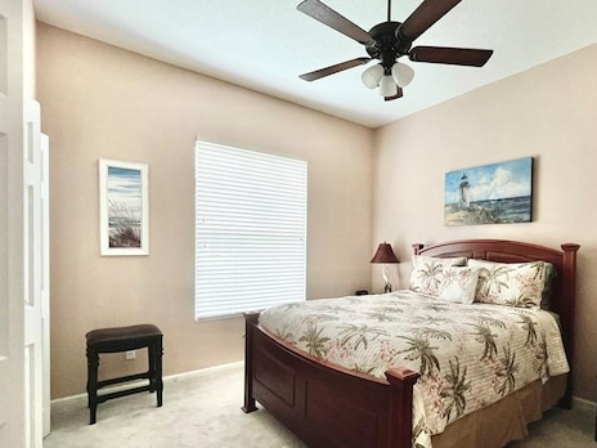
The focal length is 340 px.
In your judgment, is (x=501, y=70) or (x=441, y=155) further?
(x=441, y=155)

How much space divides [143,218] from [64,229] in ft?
1.90

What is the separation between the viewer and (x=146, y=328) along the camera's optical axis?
115 inches

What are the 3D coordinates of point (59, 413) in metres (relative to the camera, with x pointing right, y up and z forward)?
(-1.82, -1.48, 2.71)

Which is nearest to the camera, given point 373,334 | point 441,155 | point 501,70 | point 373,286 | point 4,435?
point 4,435

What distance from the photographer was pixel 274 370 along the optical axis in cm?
239

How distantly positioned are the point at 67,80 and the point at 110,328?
203 centimetres

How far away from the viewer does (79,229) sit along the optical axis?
119 inches

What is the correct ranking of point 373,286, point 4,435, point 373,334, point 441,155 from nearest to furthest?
point 4,435, point 373,334, point 441,155, point 373,286

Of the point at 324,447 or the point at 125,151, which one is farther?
the point at 125,151

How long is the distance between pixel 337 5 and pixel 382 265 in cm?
313

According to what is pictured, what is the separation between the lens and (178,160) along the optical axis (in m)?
3.50

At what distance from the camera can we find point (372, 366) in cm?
162

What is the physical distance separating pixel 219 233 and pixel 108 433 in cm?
193

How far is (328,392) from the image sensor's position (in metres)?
1.83

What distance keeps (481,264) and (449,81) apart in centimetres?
188

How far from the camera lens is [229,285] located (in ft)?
12.2

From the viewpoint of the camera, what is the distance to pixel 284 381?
7.40ft

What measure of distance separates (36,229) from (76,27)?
1.85 m

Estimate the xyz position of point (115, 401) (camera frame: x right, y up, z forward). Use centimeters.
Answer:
(-153, -150, 292)

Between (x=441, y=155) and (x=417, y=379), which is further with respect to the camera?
(x=441, y=155)

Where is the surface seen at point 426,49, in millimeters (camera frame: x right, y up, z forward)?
(787, 1044, 2114)

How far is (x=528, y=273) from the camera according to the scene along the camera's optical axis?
8.72ft
